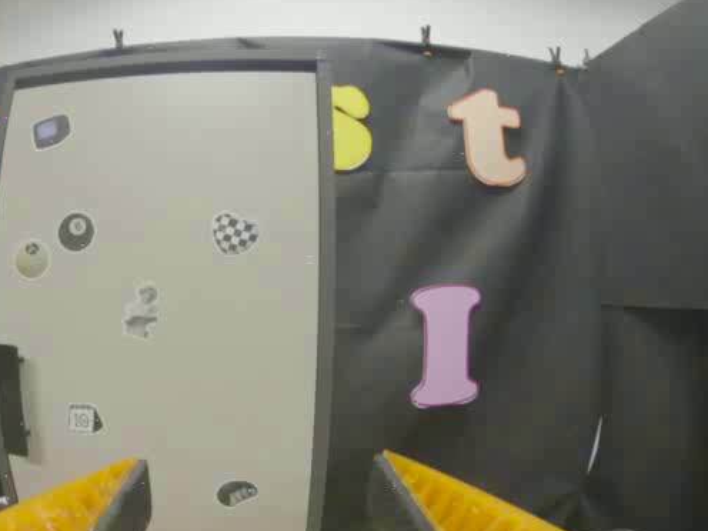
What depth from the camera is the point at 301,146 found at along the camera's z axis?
17.24 inches

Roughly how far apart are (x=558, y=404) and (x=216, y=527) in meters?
0.88

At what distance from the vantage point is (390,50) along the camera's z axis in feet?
3.42

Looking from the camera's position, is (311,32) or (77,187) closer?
(77,187)

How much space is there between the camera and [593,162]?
3.393 feet

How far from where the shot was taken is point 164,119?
1.374 feet

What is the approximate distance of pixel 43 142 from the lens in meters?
0.40

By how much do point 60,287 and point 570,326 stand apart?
3.374 ft

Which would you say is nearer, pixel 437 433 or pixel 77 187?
pixel 77 187

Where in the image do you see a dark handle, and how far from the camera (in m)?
[12,400], 0.379 m

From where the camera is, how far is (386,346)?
97.4 cm

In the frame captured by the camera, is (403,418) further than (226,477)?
Yes

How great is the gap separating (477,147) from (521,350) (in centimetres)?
53.8

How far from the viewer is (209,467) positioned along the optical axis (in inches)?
15.92

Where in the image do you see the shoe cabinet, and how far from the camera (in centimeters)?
[163,334], 40.5 centimeters

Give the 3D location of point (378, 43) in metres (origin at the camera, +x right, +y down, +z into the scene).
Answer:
(0.095, -0.640, 1.041)

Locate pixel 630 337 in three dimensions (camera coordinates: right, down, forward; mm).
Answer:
(657, 175, 911)

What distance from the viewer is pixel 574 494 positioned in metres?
0.97

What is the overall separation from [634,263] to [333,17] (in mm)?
1063
